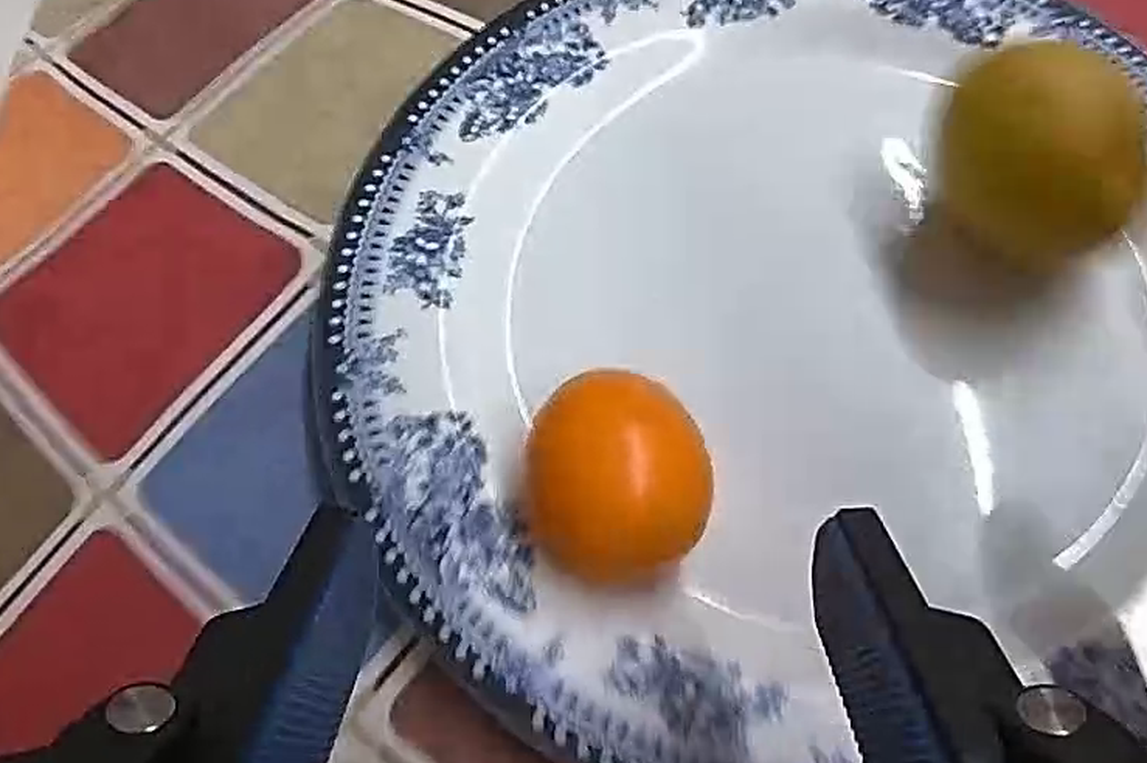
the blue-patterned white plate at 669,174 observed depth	21.4 centimeters
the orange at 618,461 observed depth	14.9 centimeters
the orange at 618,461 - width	3.1 centimeters
